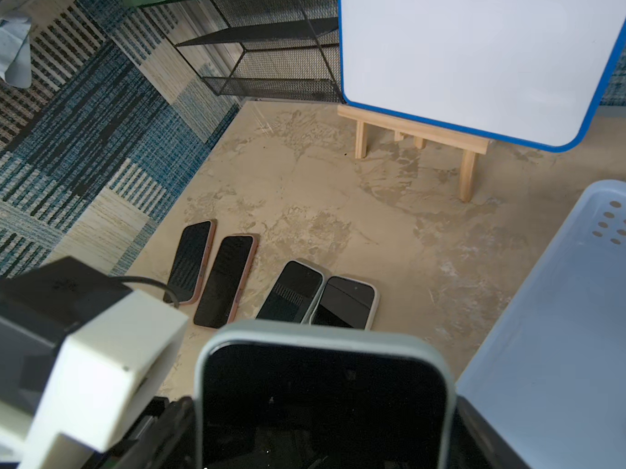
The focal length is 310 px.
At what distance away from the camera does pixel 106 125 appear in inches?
24.34

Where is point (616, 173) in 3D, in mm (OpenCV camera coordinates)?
(350, -65, 344)

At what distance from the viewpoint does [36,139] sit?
0.55 meters

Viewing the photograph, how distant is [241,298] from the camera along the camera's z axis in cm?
48.4

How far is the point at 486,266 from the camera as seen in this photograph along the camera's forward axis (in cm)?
35.4

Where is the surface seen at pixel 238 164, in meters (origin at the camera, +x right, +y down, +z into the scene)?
(-0.156, -0.137, 0.659)

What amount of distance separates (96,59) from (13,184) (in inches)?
9.89

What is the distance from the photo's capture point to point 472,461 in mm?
75

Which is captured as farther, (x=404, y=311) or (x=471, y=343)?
(x=404, y=311)

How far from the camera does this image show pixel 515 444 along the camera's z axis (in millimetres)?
266

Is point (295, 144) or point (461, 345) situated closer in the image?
point (461, 345)

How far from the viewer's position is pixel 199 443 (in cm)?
8.9

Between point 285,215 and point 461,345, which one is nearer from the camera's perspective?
point 461,345

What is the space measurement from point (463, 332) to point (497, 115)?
0.720ft

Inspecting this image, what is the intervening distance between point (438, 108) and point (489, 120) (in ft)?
0.20

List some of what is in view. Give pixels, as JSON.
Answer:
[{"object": "grey-green phone", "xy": [323, 426]}]

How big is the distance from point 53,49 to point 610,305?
33.17 inches

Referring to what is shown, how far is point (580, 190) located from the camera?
352 mm
